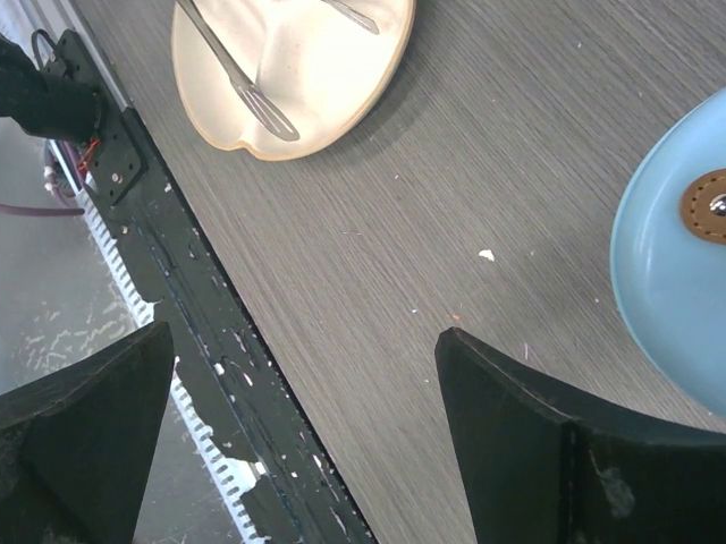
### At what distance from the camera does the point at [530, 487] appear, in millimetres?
approximately 90 millimetres

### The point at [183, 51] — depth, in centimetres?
approximately 38.6 centimetres

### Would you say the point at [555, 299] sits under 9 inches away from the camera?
no

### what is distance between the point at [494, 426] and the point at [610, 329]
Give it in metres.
approximately 0.223 metres

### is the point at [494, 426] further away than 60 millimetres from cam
yes

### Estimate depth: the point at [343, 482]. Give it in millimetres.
approximately 390 millimetres

